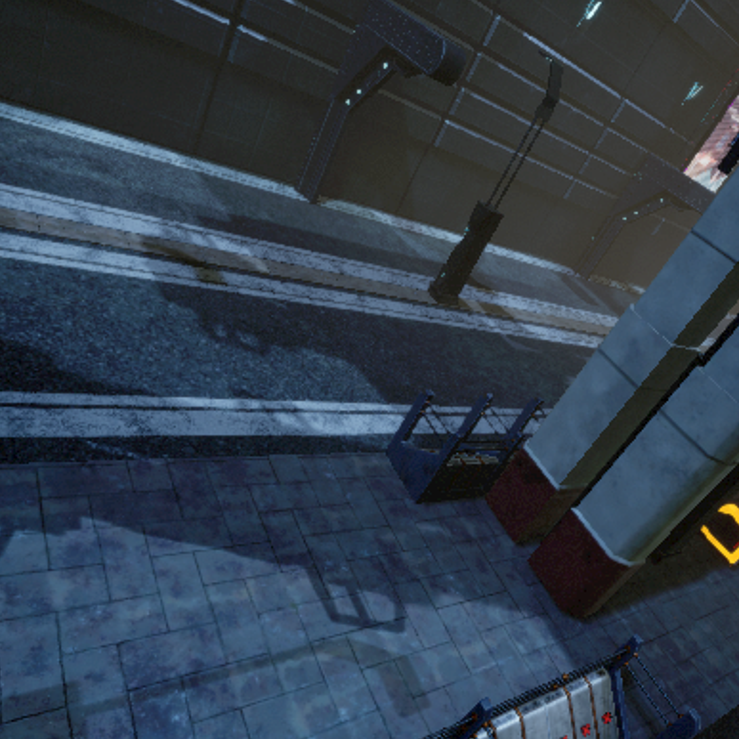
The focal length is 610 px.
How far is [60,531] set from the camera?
610cm

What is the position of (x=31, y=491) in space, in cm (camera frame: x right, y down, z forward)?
(-321, 119, 633)

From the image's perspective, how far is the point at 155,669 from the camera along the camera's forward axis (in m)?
5.39

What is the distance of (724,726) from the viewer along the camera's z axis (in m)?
7.69

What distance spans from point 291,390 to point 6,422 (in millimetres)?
3610

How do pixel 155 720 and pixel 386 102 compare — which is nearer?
pixel 155 720

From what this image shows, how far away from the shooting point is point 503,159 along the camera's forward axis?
18.6 metres

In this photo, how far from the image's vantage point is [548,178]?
1991 cm

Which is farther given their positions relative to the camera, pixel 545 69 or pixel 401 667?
pixel 545 69

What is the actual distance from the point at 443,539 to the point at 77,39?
12.0m

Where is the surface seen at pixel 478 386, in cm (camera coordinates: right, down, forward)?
(223, 35, 1204)

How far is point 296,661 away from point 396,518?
2518mm

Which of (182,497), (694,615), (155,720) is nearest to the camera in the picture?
(155,720)

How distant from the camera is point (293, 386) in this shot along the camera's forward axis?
947 cm

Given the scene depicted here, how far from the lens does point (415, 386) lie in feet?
36.1

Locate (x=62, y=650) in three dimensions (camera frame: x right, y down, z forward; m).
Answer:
(-2.45, 2.29, 5.25)

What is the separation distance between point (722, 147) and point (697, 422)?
21504mm

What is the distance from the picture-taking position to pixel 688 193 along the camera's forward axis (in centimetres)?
1967

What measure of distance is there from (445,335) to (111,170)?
7.36m

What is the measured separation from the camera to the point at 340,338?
1124 cm

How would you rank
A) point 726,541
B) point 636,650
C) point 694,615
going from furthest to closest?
1. point 726,541
2. point 694,615
3. point 636,650

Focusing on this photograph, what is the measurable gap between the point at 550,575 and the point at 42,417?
6389 millimetres

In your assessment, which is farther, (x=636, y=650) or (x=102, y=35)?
(x=102, y=35)
